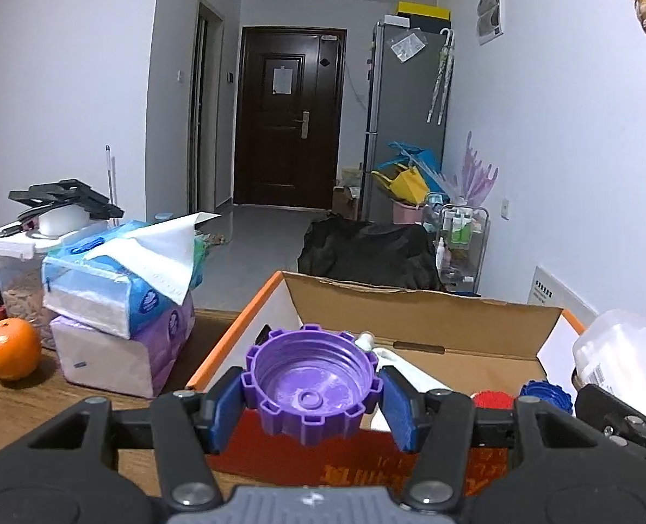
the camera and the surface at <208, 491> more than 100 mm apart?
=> No.
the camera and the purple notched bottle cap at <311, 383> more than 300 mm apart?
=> No.
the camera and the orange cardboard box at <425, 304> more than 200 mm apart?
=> Yes.
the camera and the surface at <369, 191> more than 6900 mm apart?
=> No.
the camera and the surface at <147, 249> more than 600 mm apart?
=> No.
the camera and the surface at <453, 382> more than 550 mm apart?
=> No.
